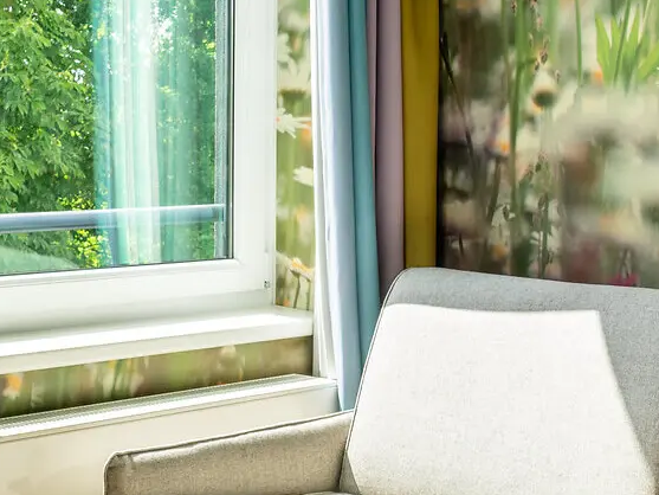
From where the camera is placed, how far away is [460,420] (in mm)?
2626

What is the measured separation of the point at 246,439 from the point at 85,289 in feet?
1.93

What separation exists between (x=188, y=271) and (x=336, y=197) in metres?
0.45

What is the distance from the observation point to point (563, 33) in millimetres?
2956

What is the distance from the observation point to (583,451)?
2415 millimetres

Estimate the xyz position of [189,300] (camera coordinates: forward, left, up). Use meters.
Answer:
(3.25, 0.34, -0.13)

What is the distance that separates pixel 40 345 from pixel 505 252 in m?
1.07

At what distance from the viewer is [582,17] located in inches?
115

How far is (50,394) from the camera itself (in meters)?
2.78

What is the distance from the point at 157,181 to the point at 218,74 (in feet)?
1.09

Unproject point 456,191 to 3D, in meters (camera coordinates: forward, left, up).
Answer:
(3.20, -0.30, 0.13)

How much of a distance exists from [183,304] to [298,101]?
58cm

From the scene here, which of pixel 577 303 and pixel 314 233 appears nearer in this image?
pixel 577 303

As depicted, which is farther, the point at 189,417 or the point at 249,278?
the point at 249,278

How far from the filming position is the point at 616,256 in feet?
9.43

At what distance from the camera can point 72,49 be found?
3017 mm

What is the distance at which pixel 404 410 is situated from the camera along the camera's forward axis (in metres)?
2.74

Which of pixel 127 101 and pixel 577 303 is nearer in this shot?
pixel 577 303

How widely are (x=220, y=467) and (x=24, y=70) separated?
38.4 inches

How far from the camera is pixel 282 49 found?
3382 mm

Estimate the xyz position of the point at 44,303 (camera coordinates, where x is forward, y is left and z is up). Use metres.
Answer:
(2.97, 0.63, -0.12)
